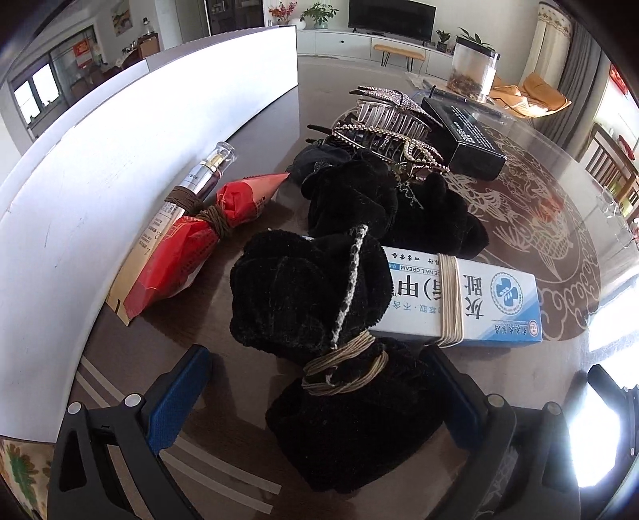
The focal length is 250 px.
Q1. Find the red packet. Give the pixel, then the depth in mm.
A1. column 192, row 248, 119 millimetres

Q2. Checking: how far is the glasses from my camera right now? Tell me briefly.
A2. I can't see the glasses here.

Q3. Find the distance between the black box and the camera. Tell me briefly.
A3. 160 millimetres or so.

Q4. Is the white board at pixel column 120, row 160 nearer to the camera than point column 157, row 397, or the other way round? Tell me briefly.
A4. Point column 157, row 397, I think.

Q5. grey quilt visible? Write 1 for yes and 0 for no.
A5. 0

